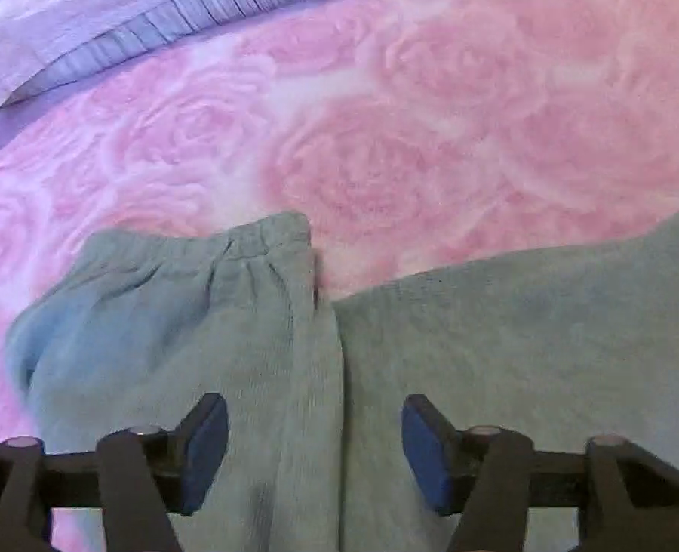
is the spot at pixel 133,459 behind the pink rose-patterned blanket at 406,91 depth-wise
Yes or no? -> No
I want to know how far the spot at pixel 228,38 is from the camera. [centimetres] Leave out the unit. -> 47.3
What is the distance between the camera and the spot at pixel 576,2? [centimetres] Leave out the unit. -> 42.6
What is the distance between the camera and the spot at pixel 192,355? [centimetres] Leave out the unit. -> 25.2
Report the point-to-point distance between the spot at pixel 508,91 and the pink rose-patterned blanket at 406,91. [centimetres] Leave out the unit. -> 6.9
